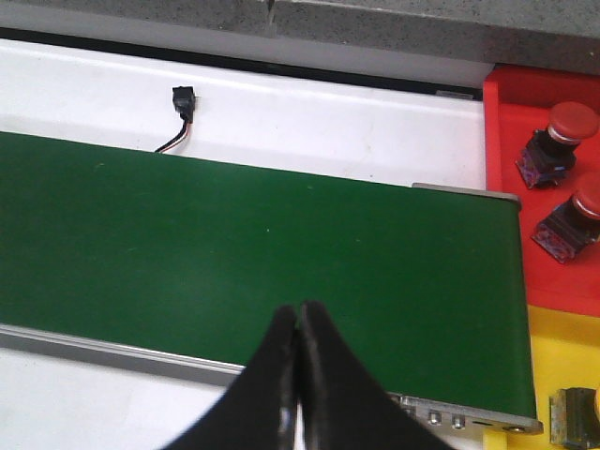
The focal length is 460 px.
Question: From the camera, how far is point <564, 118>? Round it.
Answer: 36 cm.

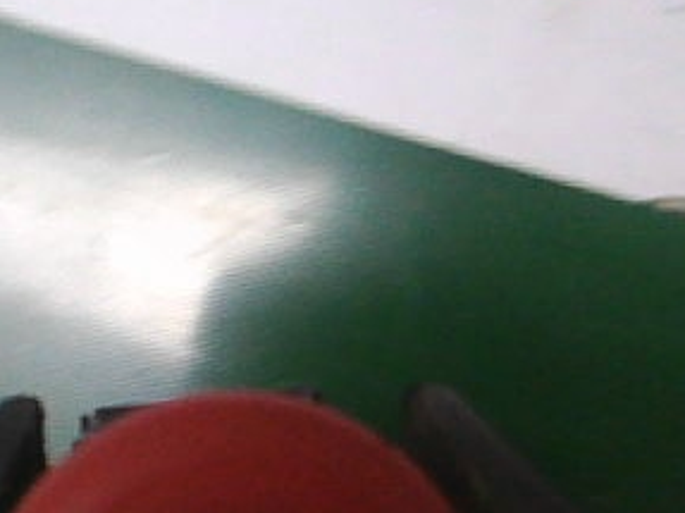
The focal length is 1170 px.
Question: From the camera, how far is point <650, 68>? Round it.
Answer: 28 cm.

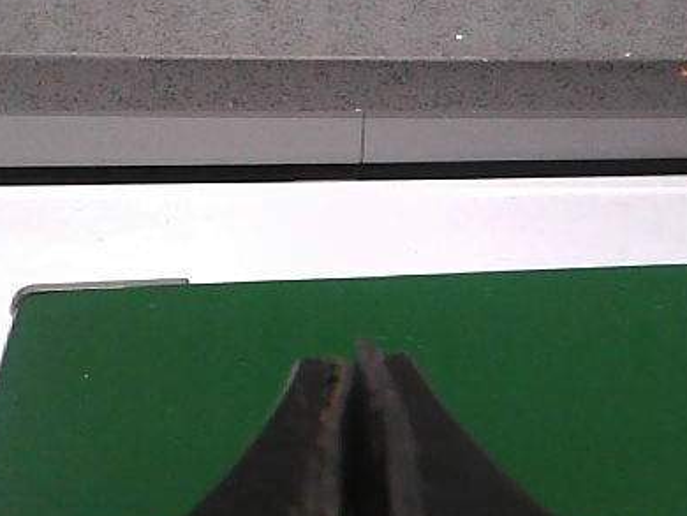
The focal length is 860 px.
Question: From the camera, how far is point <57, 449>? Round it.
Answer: 33 cm.

